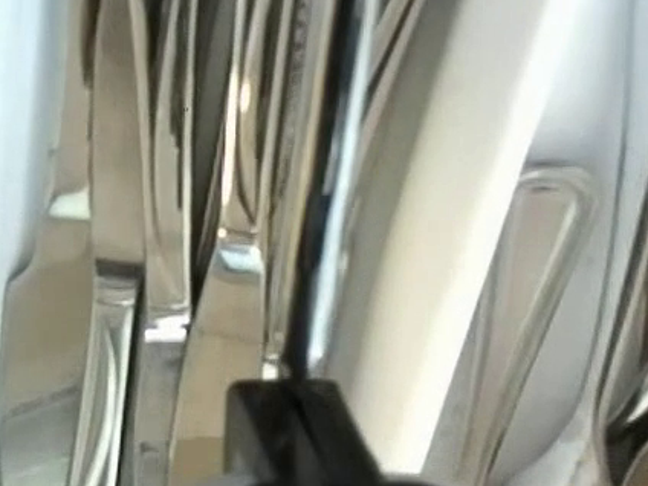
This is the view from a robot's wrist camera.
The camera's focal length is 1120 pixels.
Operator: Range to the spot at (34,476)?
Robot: 0.250 metres.
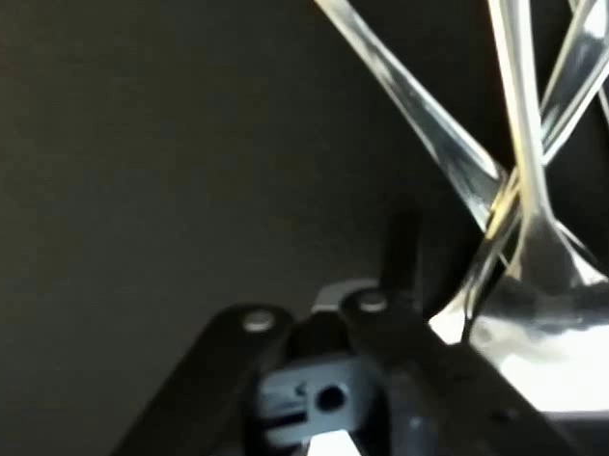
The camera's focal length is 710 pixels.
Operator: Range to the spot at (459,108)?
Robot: 0.156 metres.
